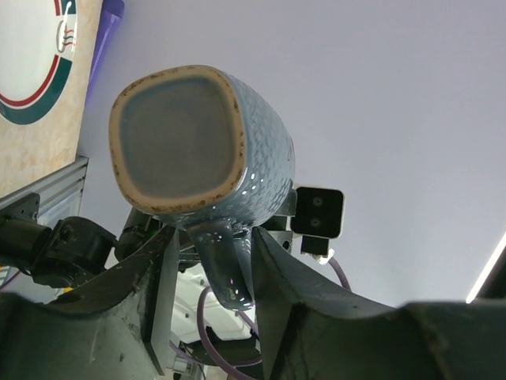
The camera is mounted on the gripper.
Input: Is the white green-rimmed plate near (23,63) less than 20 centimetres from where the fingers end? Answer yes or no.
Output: no
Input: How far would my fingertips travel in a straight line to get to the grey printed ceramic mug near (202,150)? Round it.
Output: About 2 inches.
